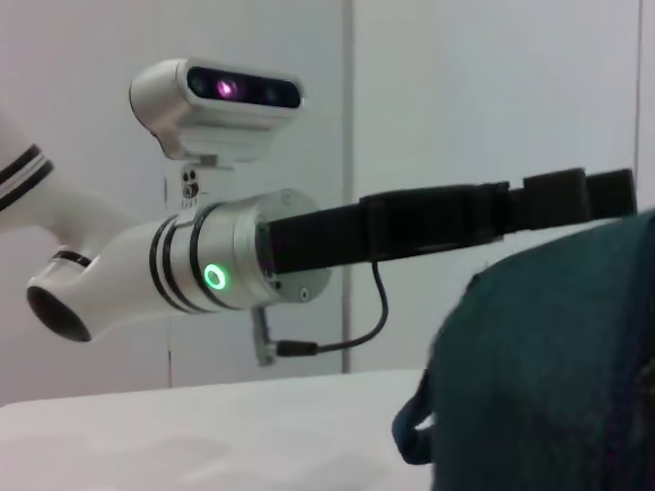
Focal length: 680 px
At what distance from the camera does the spot at pixel (365, 299) appear?
=> 4.3 ft
I'd like to know the distance between the spot at pixel (259, 424) and the spot at pixel (123, 87).
=> 2.9 ft
Guess how far the spot at pixel (123, 87) is from the lens.
=> 4.1 ft
